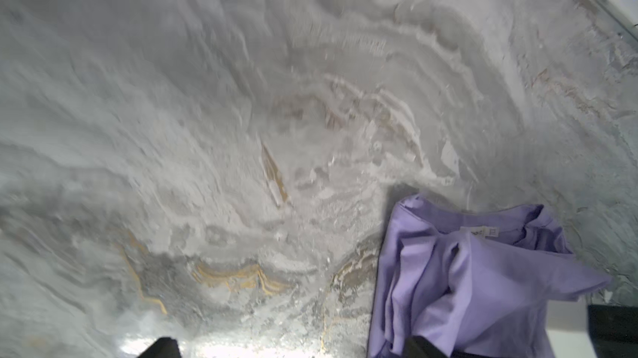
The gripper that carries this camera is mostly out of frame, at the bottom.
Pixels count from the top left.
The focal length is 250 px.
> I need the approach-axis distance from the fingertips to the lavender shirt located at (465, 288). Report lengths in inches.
3.9 inches
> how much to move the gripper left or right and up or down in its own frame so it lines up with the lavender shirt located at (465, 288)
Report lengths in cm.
14.7 centimeters right and 6.3 centimeters down
